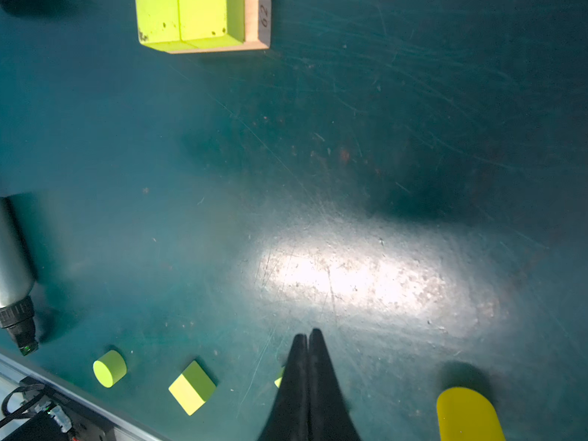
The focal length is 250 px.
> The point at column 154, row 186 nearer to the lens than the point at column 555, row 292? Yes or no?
no
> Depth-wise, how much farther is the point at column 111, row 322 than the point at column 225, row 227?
about 93 mm
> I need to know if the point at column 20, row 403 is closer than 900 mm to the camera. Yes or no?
yes
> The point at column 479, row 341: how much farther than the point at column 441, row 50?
about 28 mm
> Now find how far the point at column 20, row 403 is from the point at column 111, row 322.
about 254 mm
